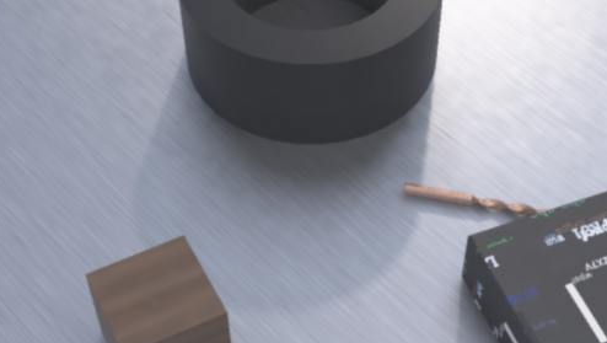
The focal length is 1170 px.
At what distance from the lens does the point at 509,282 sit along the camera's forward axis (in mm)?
423

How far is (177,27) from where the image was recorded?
21.77 inches

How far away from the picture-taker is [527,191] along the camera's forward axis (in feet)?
1.59

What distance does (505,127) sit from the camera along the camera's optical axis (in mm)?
510

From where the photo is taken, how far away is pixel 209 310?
40.5cm

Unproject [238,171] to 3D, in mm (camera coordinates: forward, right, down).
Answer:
(495, -27, 0)

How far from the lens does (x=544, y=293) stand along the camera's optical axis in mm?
419

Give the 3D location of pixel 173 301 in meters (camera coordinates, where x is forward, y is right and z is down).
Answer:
(0.408, -0.045, 0.045)

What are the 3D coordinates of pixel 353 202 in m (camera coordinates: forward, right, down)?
(0.484, 0.021, 0.013)

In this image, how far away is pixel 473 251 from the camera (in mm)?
436

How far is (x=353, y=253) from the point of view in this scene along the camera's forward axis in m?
0.47

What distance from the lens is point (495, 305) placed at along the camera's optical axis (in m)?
0.43
